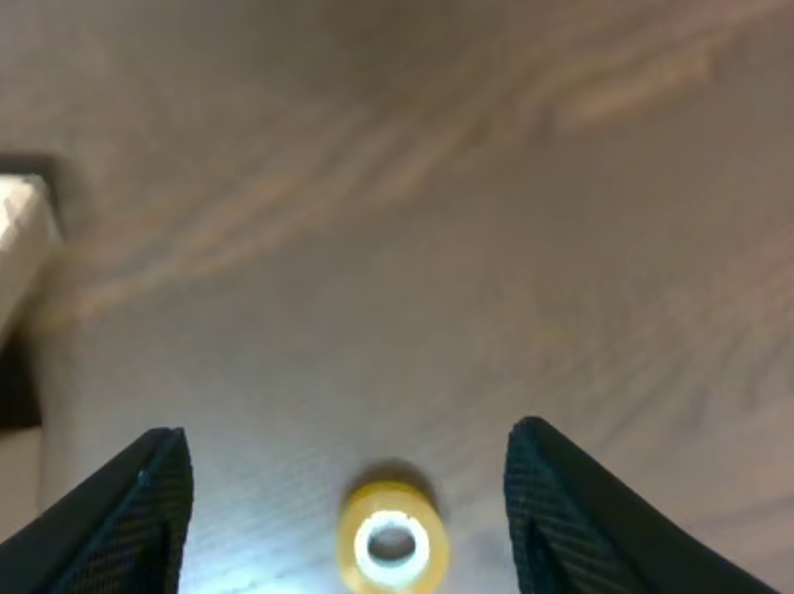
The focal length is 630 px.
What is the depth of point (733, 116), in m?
0.348
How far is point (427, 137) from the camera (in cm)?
34.6
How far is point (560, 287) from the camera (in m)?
0.337
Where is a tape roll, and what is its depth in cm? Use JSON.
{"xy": [391, 510], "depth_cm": 30.7}
